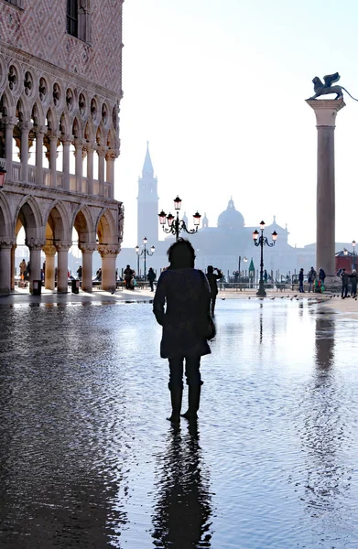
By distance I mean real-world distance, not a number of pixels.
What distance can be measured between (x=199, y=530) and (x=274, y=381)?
6.15 m

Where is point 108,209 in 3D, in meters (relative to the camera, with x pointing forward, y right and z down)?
(47.28, -3.30, -3.02)

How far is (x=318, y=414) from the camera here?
26.9ft

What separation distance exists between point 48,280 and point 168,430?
131 ft

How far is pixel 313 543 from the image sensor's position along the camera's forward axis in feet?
14.5

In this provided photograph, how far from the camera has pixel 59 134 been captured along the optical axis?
42656 millimetres

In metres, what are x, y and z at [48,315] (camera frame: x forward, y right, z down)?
(24.59, -3.16, 0.99)

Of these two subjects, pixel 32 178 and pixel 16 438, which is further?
pixel 32 178

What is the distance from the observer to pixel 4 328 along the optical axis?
63.4 ft

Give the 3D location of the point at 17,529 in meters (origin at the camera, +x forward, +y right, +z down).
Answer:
(4.59, -0.73, 1.16)

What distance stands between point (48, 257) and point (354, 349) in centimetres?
3285

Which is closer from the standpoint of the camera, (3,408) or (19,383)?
(3,408)

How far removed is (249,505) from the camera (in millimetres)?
5074

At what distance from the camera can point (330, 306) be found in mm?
33781

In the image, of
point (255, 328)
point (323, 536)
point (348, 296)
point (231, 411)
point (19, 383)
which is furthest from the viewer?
point (348, 296)

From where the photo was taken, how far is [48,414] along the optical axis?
8117mm

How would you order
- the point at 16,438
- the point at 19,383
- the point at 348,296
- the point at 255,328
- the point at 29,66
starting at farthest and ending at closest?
the point at 348,296, the point at 29,66, the point at 255,328, the point at 19,383, the point at 16,438

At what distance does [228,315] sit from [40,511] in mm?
21606

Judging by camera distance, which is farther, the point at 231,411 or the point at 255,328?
the point at 255,328

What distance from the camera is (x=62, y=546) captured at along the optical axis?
4.31m

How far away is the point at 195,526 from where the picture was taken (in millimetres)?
4676

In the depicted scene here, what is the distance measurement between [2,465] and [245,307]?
2630cm

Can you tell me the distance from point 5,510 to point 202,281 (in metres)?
3.15
